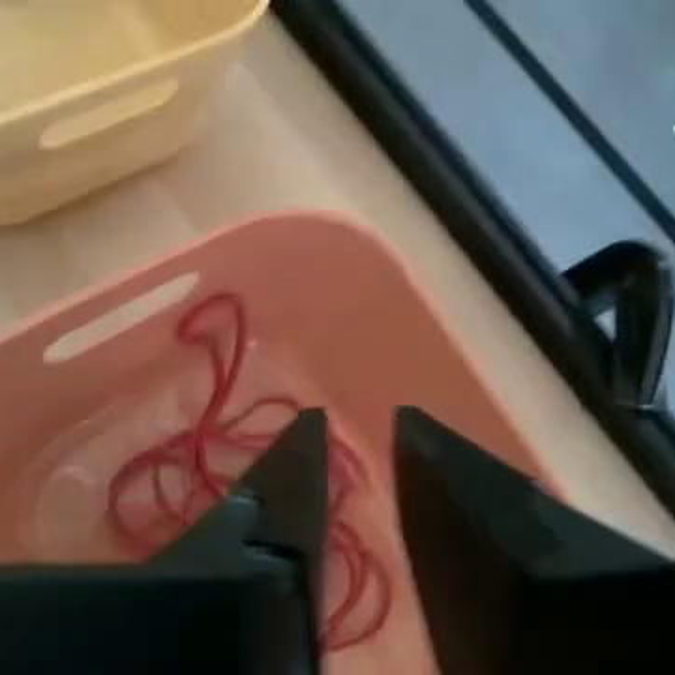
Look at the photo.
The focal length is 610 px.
tcp to the orange plastic basket at pixel (4, 449) along the approach axis, how far
=> Estimated 6.2 centimeters.
Which way is the orange plastic basket at pixel (4, 449), left or right of the gripper jaws?
=> It's left for the orange plastic basket at pixel (4, 449).
